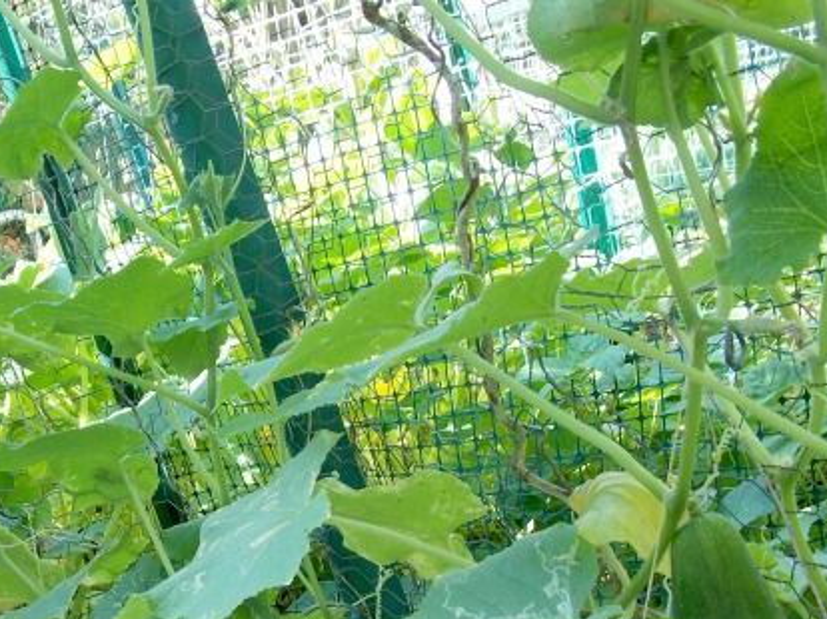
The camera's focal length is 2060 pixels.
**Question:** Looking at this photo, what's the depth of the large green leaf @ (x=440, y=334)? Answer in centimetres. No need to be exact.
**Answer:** I'd say 112 centimetres.

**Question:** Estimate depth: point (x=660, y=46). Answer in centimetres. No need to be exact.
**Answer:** 118 centimetres from the camera.

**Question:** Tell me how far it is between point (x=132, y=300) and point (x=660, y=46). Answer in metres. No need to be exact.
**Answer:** roughly 0.41 metres

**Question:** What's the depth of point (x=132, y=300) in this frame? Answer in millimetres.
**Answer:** Point (x=132, y=300) sits about 1430 millimetres away.

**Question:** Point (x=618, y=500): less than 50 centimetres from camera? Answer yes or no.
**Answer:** no

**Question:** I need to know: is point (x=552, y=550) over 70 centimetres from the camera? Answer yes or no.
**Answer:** yes

